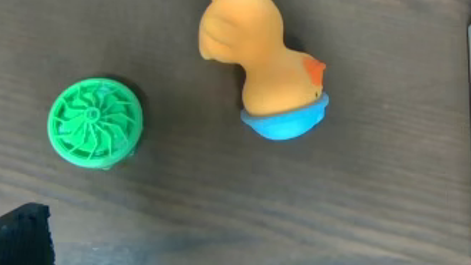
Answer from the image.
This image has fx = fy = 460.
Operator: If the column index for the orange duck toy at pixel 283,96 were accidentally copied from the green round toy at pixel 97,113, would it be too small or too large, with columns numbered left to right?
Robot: too small
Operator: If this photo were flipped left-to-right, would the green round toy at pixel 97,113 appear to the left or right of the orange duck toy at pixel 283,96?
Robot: right
